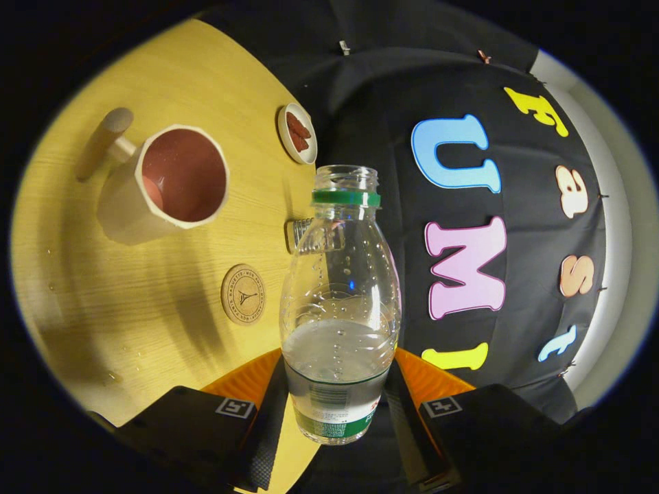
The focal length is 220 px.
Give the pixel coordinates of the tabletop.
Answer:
(100, 302)

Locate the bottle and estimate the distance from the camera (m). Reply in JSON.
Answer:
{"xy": [339, 302], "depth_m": 0.092}

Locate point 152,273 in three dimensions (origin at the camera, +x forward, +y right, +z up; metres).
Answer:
(0.180, -0.185, -0.029)

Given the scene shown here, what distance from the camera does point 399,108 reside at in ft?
2.040

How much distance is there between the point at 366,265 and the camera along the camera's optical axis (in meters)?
0.093

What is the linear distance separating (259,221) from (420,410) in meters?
0.389

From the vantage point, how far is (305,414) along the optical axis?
0.330 ft

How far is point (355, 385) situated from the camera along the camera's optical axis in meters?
0.088

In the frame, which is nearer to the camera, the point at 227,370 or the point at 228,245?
the point at 227,370

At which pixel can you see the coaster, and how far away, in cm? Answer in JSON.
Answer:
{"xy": [243, 293], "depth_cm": 28.8}

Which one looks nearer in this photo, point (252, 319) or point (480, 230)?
point (252, 319)

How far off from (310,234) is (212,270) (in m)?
0.219

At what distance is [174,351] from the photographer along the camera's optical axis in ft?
0.542

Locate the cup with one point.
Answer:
[172,182]

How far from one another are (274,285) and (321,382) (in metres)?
0.287

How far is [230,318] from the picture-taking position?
0.253 metres

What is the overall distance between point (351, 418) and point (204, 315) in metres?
0.205

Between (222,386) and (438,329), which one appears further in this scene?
(438,329)

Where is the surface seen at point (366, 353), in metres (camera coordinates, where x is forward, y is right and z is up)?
(0.090, 0.016, -0.055)

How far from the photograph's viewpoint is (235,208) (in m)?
0.346

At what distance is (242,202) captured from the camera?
365 mm
